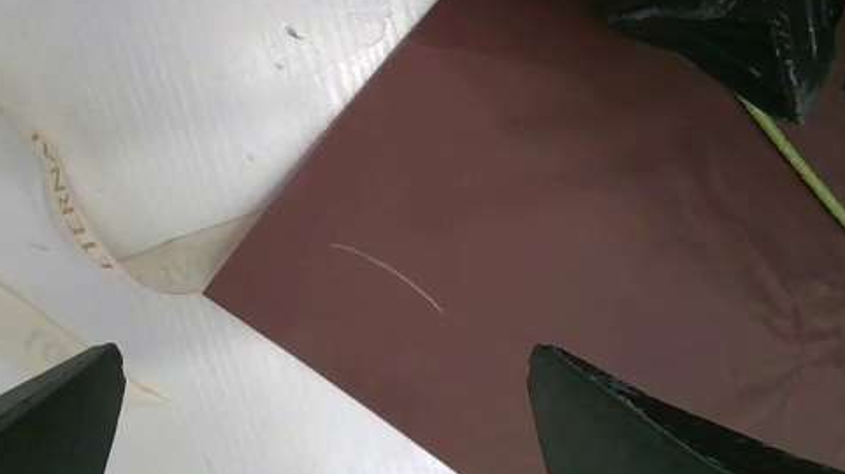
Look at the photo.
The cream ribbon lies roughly 0.144 m from the fingertips.
